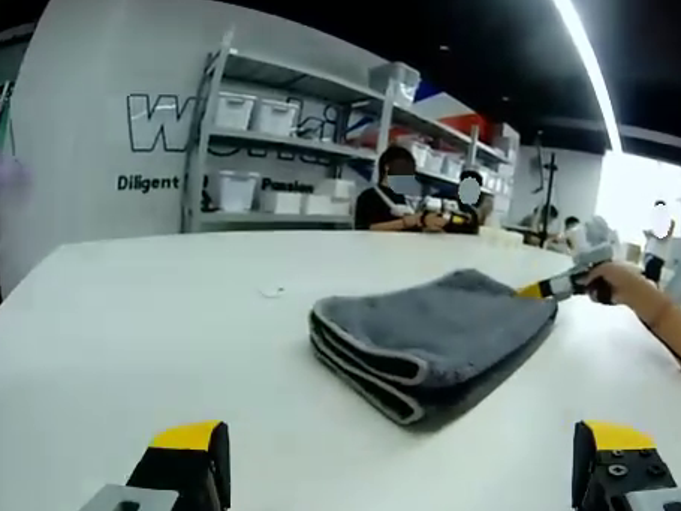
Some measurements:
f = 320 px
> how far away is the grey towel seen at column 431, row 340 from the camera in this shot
It's 0.27 m away.
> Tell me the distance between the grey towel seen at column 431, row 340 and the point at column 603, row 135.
About 6.52 m.
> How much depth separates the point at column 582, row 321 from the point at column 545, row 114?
The point at column 545, row 114 sits 3.80 m further back.
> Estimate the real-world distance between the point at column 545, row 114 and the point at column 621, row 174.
Straight line: 2.00 m.
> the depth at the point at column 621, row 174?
4.12 m, roughly.
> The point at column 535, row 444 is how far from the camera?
About 0.17 m.
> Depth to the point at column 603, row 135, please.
Maybe 4.10 m.
